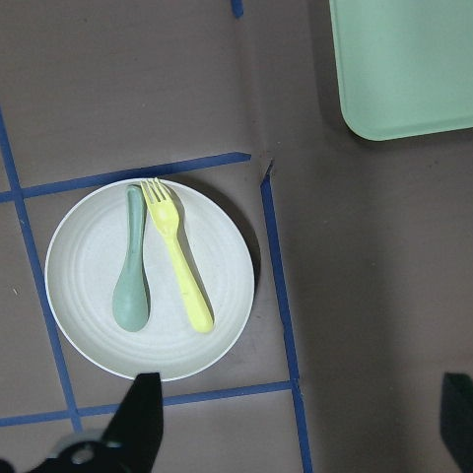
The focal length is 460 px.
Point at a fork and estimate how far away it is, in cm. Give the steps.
Position in the image: (160, 204)
Edges: (151, 180), (208, 331)
Span in the image = √((208 - 151)² + (331 - 180)²) = 161 px
Real span ≈ 15.7 cm
Depth = focal length × real span / span in the image = 460 × 15.7 / 161 = 44.9 cm
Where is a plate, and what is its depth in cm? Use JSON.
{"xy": [88, 245], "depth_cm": 45.2}
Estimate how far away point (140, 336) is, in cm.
47.6
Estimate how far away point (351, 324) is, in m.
0.466
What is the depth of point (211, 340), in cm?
46.4
